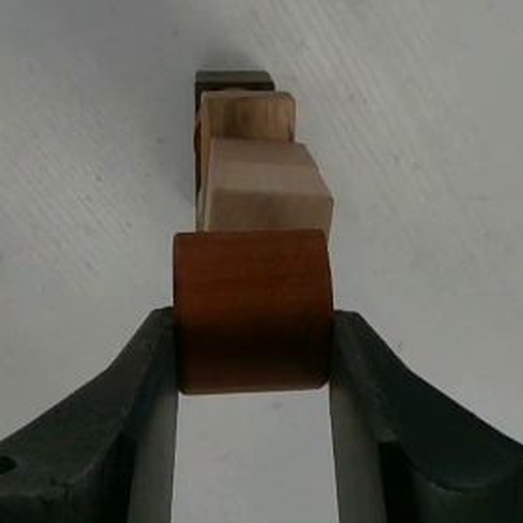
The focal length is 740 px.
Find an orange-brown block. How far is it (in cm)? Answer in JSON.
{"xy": [255, 313], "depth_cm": 14.0}
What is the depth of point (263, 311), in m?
0.140
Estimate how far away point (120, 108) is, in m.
0.299
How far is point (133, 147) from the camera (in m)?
0.304
